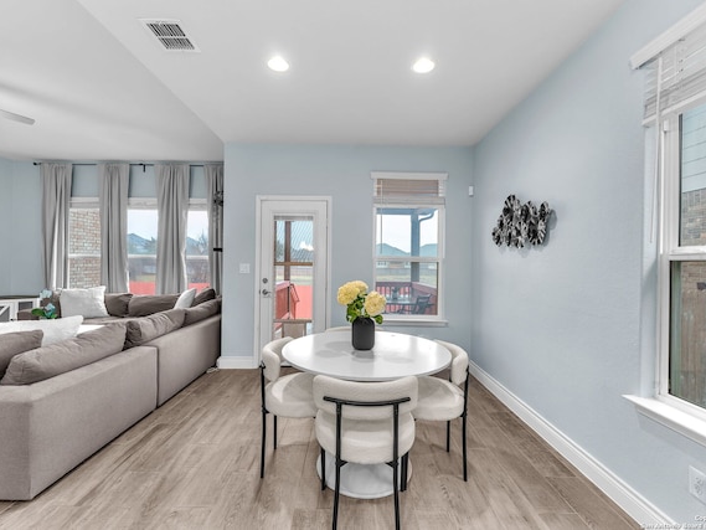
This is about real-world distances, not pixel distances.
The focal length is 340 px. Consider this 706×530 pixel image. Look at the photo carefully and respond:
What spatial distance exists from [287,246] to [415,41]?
8.39 feet

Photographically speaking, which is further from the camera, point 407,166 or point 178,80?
point 407,166

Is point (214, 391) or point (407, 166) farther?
point (407, 166)

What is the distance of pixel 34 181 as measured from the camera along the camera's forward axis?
5.35m

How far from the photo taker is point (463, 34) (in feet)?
6.80

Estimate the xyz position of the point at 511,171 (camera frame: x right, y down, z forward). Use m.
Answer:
(1.41, -0.83, 3.08)

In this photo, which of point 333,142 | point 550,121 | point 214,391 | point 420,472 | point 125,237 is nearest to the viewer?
point 420,472

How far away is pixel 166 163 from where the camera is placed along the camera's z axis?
17.5 ft

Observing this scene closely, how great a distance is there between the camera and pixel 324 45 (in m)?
2.19

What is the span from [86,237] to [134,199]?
1.03m

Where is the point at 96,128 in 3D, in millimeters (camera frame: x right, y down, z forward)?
(-3006, -1596, 3991)

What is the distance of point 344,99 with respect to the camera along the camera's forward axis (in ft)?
9.55

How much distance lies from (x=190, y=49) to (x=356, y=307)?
1.97 m

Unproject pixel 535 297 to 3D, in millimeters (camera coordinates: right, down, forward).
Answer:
(1404, 248, 2664)

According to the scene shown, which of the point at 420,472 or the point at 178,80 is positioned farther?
the point at 178,80

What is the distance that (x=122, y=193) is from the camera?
525cm

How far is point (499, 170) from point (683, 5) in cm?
186

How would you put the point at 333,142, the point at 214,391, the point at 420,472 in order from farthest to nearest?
the point at 333,142
the point at 214,391
the point at 420,472

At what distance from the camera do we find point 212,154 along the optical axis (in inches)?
195

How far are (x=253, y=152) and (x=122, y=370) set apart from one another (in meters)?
2.65

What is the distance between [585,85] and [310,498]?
2876mm

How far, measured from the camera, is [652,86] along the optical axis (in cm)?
164

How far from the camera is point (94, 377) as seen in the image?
217 centimetres
